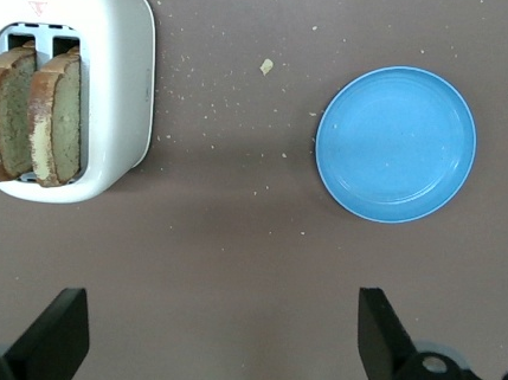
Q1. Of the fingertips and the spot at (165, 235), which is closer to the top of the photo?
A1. the spot at (165, 235)

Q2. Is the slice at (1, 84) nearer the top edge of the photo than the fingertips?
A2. yes

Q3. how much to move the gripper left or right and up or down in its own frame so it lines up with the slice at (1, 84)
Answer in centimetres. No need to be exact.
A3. left by 19 cm / up by 8 cm

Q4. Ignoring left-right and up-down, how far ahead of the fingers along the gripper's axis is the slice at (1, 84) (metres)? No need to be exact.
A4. 0.21 m

